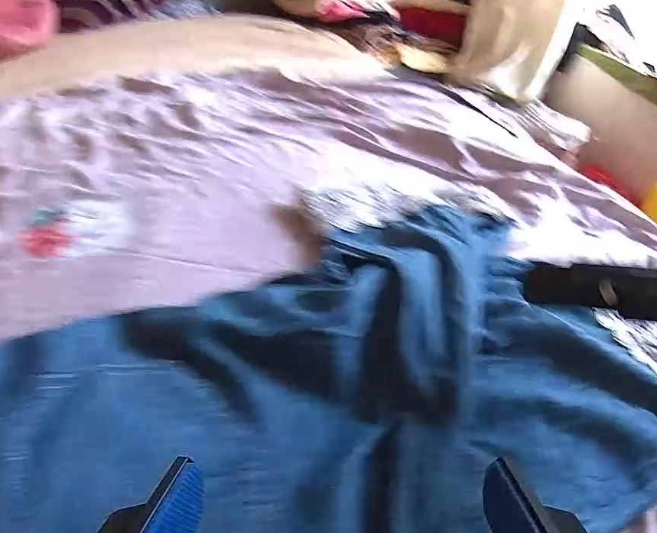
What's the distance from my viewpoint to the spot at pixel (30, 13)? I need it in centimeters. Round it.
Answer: About 107 cm.
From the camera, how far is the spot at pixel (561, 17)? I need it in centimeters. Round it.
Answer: 151 cm, roughly.
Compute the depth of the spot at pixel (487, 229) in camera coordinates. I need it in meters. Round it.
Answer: Roughly 0.35 m from the viewpoint.
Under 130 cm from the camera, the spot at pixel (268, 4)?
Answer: No.
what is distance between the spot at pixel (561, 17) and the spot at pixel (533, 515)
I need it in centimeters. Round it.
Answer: That's roughly 198 cm.
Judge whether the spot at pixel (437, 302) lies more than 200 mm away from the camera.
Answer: Yes.
